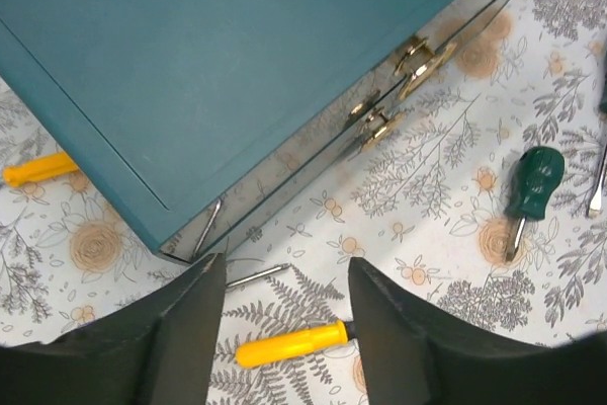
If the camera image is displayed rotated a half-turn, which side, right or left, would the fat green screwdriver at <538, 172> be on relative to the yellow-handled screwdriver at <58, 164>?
left
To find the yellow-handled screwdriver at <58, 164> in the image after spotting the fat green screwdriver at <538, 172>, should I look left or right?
left
